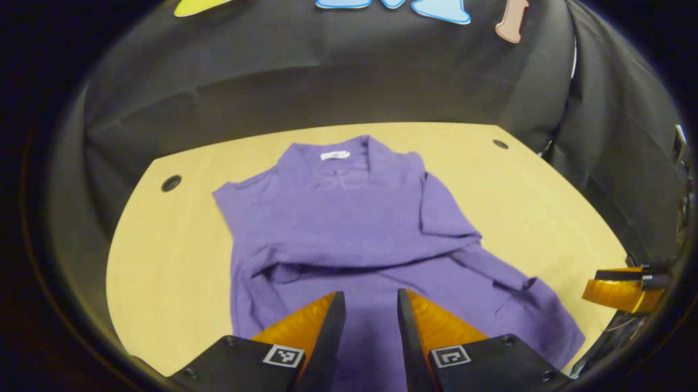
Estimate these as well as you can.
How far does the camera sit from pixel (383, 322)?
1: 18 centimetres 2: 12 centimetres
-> 1: 18 centimetres
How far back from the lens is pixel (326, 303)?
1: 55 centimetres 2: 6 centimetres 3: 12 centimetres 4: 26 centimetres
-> 3: 12 centimetres
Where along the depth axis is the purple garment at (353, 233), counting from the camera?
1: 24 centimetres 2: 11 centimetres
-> 1: 24 centimetres
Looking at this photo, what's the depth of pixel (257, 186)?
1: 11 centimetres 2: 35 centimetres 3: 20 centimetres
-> 2: 35 centimetres
